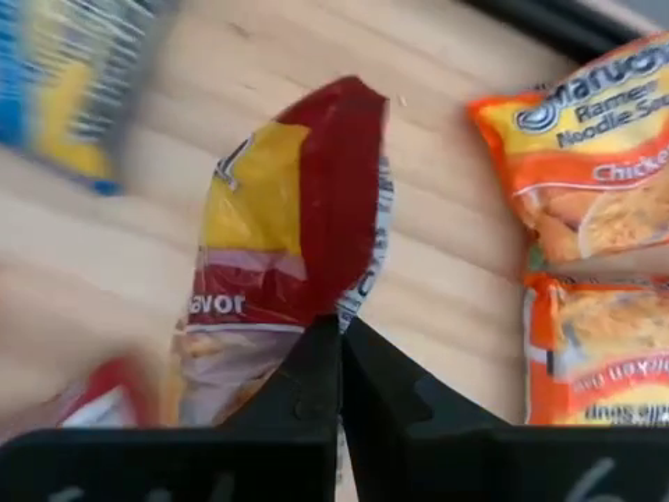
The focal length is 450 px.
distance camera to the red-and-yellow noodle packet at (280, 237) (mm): 112
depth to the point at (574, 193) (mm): 253
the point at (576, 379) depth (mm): 267
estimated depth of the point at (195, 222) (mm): 239
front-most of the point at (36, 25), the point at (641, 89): point at (36, 25)
